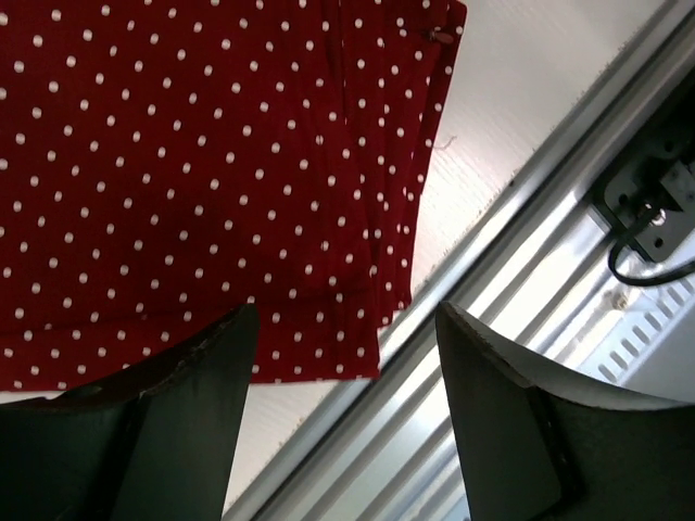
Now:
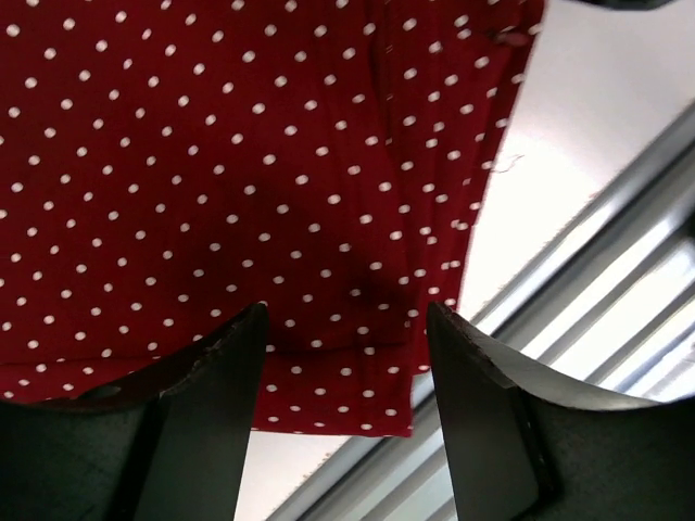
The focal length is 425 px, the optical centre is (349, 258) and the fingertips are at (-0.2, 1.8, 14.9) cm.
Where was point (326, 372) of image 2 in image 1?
[302, 318]
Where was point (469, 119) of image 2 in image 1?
[411, 103]
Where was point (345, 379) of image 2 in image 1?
[320, 324]
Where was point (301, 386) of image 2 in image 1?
[280, 333]
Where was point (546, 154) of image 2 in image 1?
[476, 136]
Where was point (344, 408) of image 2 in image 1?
[320, 351]
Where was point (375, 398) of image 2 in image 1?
[346, 340]
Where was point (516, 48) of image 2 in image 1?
[445, 44]
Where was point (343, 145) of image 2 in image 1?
[309, 120]
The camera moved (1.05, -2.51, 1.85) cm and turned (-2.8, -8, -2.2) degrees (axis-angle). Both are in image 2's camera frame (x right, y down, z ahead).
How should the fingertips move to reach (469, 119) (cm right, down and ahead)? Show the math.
Same point in image 1: (411, 103)
Lens distortion: small
Corrected for the turn = (411, 103) rotated by (2.8, 8, 2.2) degrees = (482, 77)
Shift in y = 77 - 119 = -42 px
Pixels from centre = 77 - 258 = -181 px
Depth = (focal length · move down - pixels from centre · move ahead) / shift = (425 · (-2.51) - (-181) · 1.85) / (-42) = (-1066.75 - (-334.85)) / (-42) = -731.9 / (-42) = 17.4 cm
Right of the camera = (x - centre x) · depth / focal length = (469 - 349) · 17.4 / 425 = 4.9 cm
Down from the camera = (y - centre y) · depth / focal length = (119 - 258) · 17.4 / 425 = -5.7 cm
From the fingertips = (right, down, depth) - fingertips = (4.9, -5.7, 17.4) - (-0.2, 1.8, 14.9) = (5.1, -7.5, 2.5) cm
Between the fingers? no
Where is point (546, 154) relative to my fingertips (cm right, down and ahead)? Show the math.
Same point in image 1: (476, 136)
Lens distortion: small
Corrected for the turn = (476, 136) rotated by (2.8, 8, 2.2) degrees = (552, 112)
Shift in y = 112 - 154 = -42 px
Pixels from centre = 112 - 258 = -146 px
Depth = (focal length · move down - pixels from centre · move ahead) / shift = (425 · (-2.51) - (-146) · 1.85) / (-42) = (-1066.75 - (-270.1)) / (-42) = -796.65 / (-42) = 19.0 cm
Right of the camera = (x - centre x) · depth / focal length = (546 - 349) · 19.0 / 425 = 8.8 cm
Down from the camera = (y - centre y) · depth / focal length = (154 - 258) · 19.0 / 425 = -4.6 cm
From the fingertips = (right, down, depth) - fingertips = (8.8, -4.6, 19.0) - (-0.2, 1.8, 14.9) = (9.0, -6.4, 4.1) cm
Between the fingers? no
